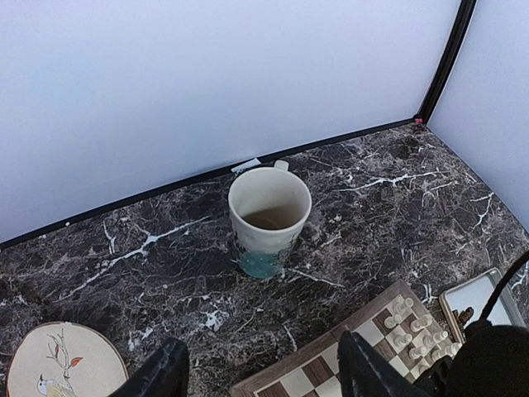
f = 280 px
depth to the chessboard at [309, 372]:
288mm
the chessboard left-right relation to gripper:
right
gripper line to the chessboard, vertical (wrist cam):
216mm down
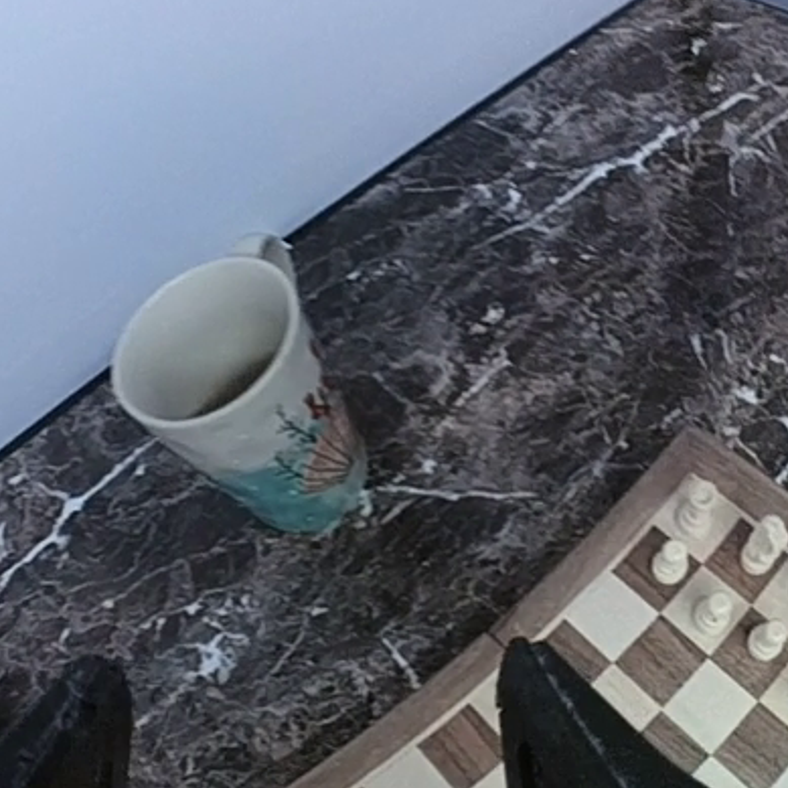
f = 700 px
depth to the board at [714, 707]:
219mm
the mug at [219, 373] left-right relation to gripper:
left
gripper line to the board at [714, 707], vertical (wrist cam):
148mm down
